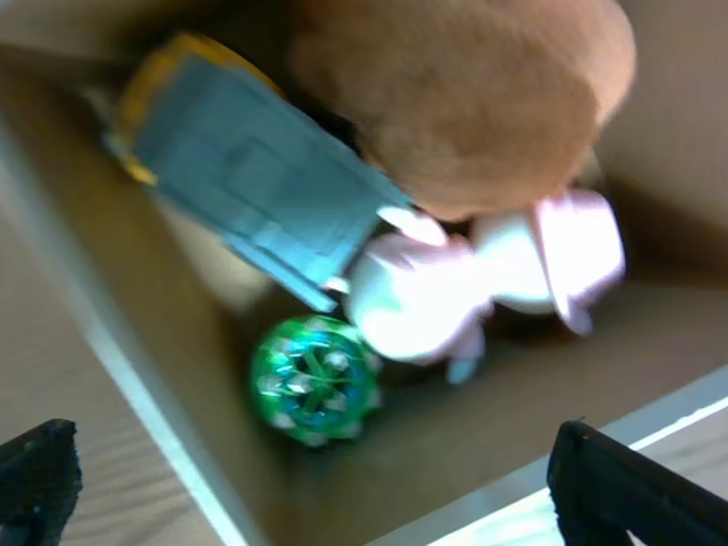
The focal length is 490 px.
Q1. If a banner gradually covered the image from the top down, which of the white-and-pink toy or the brown plush would be hidden first? Answer in JSON.
A1. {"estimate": "the brown plush"}

Q2. Where, right or left, would the brown plush be in a top-bottom flipped copy of the picture? Answer in JSON.
A2. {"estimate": "right"}

Q3. Suppose the picture is drawn on a screen starting at its top row. Which shows up first, the brown plush or the white-and-pink toy? Answer in JSON.
A3. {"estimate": "the brown plush"}

Q4. Suppose the brown plush gets bumped rightward in the photo. Does that move it toward the centre? Answer in JSON.
A4. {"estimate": "no"}

